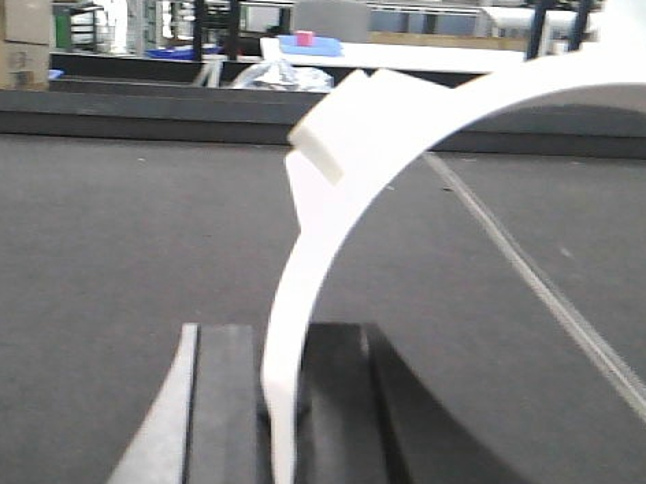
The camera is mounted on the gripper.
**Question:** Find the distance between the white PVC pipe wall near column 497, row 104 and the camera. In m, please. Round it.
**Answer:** around 0.11 m

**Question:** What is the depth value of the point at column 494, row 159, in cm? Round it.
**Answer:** around 117 cm

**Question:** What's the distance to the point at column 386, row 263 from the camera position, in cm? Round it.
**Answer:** around 78 cm

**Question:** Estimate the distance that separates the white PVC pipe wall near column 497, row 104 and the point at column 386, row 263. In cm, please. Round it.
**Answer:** around 67 cm

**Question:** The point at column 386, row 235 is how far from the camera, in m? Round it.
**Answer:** around 0.85 m

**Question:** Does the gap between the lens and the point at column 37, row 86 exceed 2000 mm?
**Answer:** no

